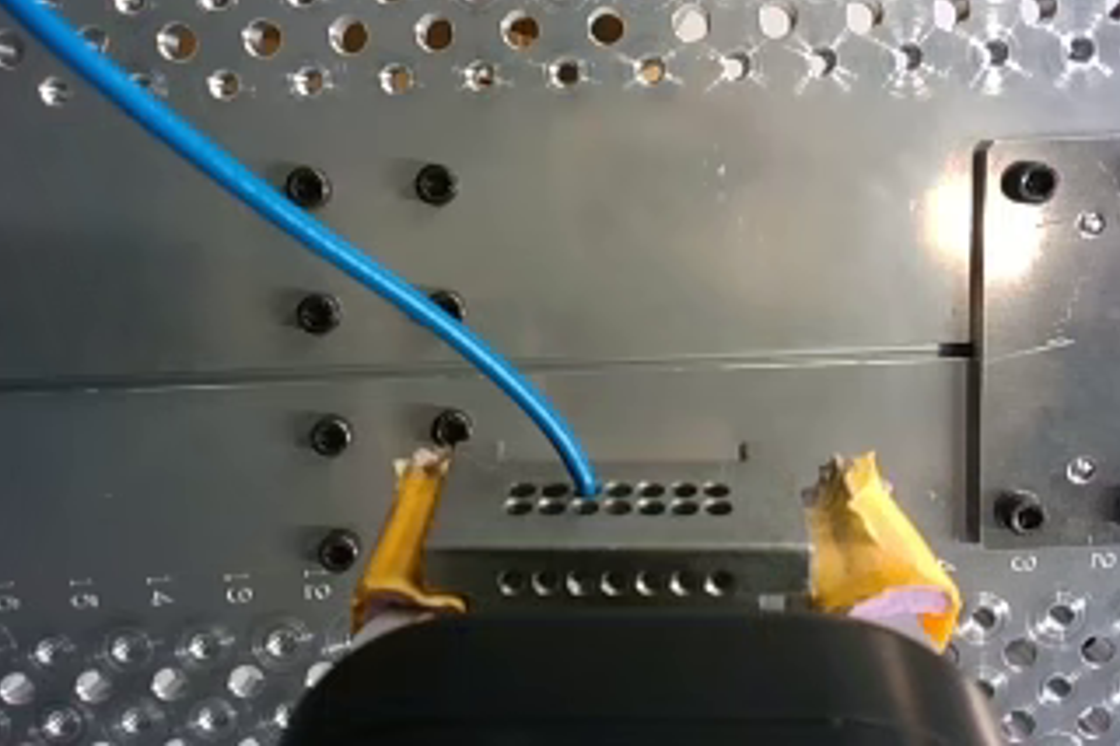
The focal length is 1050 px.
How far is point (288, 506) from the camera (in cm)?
26.6
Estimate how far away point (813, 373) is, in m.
0.261
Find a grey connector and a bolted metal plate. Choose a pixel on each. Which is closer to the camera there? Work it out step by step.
Grey connector: at (617, 499), depth ≈ 11.4 cm
Bolted metal plate: at (1083, 334), depth ≈ 25.5 cm
Comparison: 11.4 < 25.5
Closer: grey connector
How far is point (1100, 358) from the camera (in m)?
0.256
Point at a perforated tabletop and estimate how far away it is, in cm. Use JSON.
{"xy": [85, 642], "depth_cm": 27.2}
